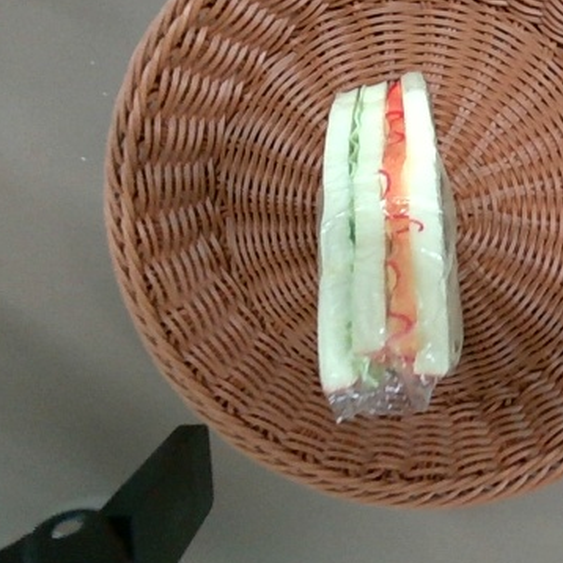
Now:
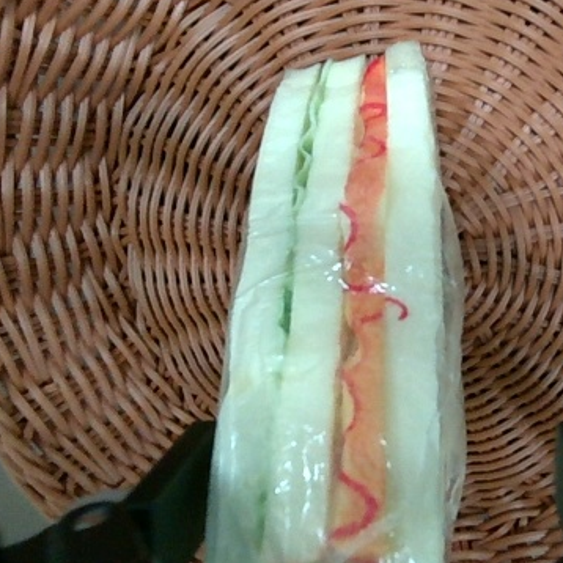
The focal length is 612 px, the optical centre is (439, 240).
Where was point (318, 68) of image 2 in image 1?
[357, 90]
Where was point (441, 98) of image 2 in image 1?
[436, 106]
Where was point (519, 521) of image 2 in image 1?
[505, 401]
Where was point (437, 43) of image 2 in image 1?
[433, 71]
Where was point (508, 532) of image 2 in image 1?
[497, 408]
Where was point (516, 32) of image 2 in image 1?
[483, 62]
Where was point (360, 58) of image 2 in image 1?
[384, 83]
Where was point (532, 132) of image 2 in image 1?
[497, 126]
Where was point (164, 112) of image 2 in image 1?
[251, 125]
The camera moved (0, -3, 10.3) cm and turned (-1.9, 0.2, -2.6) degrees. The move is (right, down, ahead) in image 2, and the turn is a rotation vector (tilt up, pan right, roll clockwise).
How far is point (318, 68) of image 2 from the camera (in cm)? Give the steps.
Same point in image 1: (357, 90)
Lens distortion: small
Corrected for the turn = (357, 90) rotated by (1.9, -0.2, 2.6) degrees = (362, 65)
Disparity in x = 362 - 318 = 44 px
Pixels from centre = 362 - 439 = -77 px
Depth = (focal length · move right - pixels from centre · move ahead) / disparity = (612 · 0 - (-77) · 10.3) / 44 = (0 - (-793.1)) / 44 = 793.1 / 44 = 18.0 cm
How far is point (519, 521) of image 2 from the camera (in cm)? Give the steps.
Same point in image 1: (505, 401)
Lens distortion: small
Corrected for the turn = (505, 401) rotated by (1.9, -0.2, 2.6) degrees = (495, 382)
Disparity in y = 382 - 521 = -139 px
Pixels from centre = 382 - 240 = 142 px
Depth = (focal length · move down - pixels from centre · move ahead) / disparity = (612 · (-3) - 142 · 10.3) / (-139) = (-1836 - 1462.6) / (-139) = -3298.6 / (-139) = 23.7 cm
